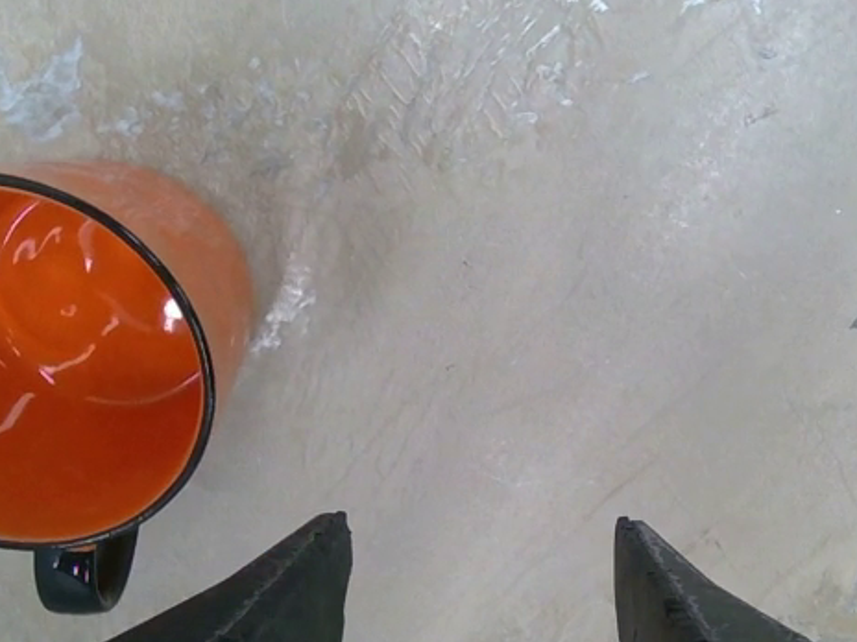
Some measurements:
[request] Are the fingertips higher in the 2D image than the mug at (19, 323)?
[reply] no
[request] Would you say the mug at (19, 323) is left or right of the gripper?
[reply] left
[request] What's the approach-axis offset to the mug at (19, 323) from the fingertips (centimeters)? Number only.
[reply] 10.4
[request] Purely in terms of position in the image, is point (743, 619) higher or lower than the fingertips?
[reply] lower
